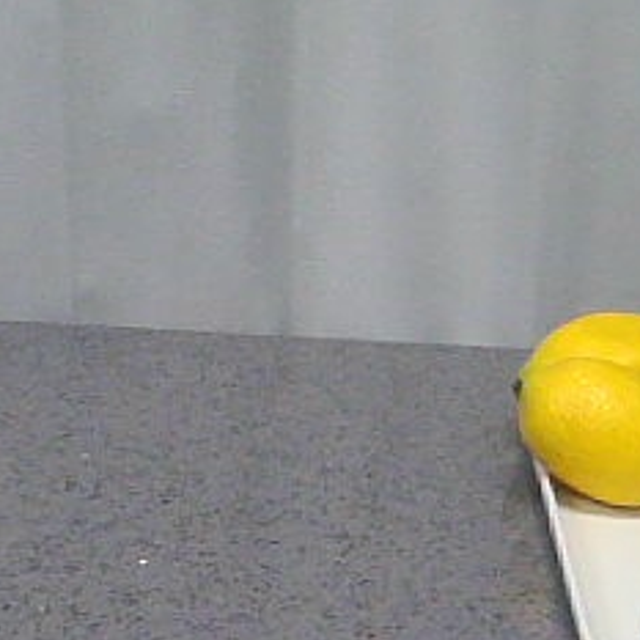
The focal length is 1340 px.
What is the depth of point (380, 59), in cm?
70.2
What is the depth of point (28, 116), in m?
0.714
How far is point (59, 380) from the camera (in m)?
0.689
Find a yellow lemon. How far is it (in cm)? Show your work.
Location: (605, 424)
Edge pixels: (579, 491), (637, 375)
Apparent span = sqrt((637 - 579)^2 + (491 - 375)^2) = 130 px
True span: about 5.3 cm
Distance = focal length * true span / apparent span = 1340 * 5.3 / 130 = 54.6 cm
